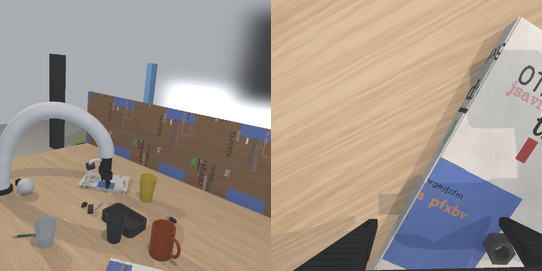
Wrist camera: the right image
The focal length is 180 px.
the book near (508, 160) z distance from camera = 10.3 centimetres
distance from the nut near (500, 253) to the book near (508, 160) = 6.3 centimetres
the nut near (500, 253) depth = 11.2 centimetres
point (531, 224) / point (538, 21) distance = 12.8 centimetres
